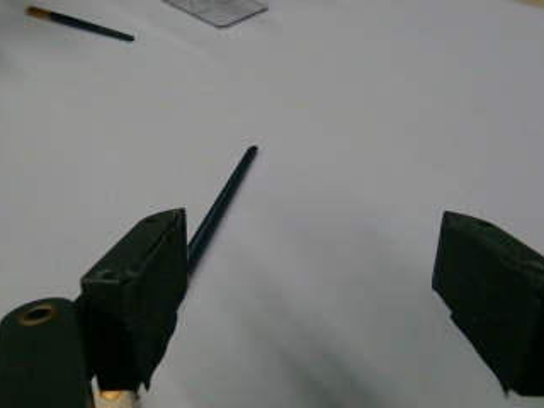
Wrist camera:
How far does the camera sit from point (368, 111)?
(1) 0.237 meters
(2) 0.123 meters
1
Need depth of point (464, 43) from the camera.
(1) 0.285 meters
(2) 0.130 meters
1
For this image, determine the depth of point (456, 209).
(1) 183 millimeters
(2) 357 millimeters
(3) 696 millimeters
1
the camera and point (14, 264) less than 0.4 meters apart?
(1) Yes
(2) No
1
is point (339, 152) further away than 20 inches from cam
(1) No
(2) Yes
1
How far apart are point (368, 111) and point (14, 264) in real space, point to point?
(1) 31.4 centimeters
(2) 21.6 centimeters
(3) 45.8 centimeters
2
